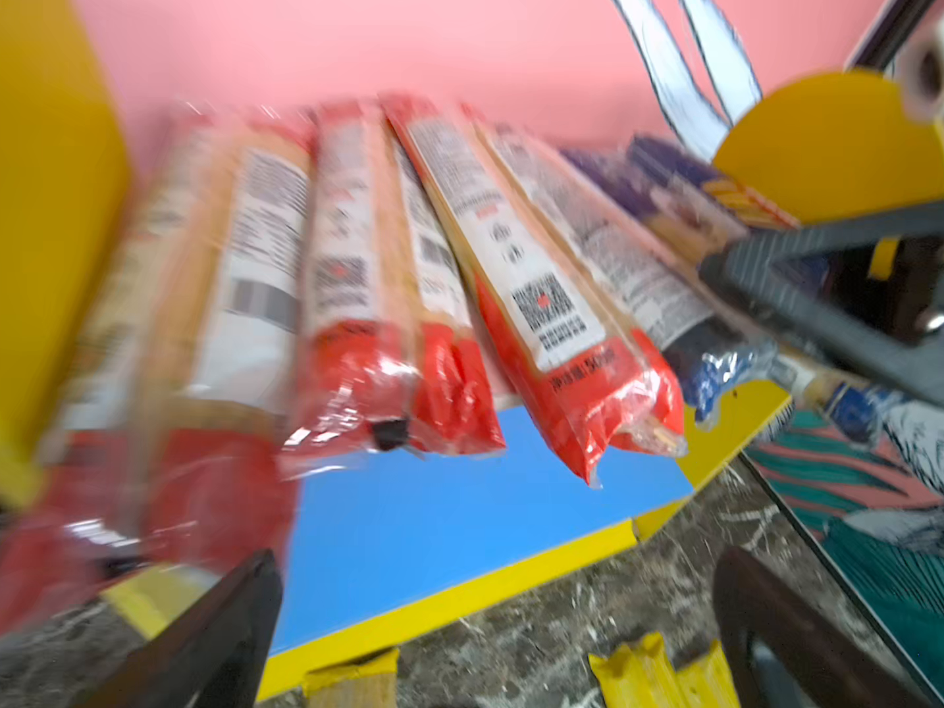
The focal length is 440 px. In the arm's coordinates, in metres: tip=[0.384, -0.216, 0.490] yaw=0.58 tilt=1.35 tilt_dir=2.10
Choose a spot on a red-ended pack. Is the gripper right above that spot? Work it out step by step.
Red-ended pack: pixel (582, 375)
Where the gripper would land: (463, 634)
Offset right in the picture ≈ 0.043 m
Offset up in the picture ≈ 0.088 m
Picture right, in the arm's axes = (cos(yaw), sin(yaw)) = (cos(0.58), sin(0.58)) = (0.836, 0.548)
Picture up, in the arm's axes = (-sin(yaw), cos(yaw)) = (-0.548, 0.836)
Move = offset right × picture right + offset up × picture up = 0.043 × (0.836, 0.548) + 0.088 × (-0.548, 0.836) = (-0.012, 0.097) m
Target = tip + move = (0.384, -0.216) + (-0.012, 0.097) = (0.372, -0.119) m
Length of the move = √((-0.012)² + 0.097²) = 0.098 m
Lined up (within 0.02 m)? 0.098 ≥ 0.02, so no
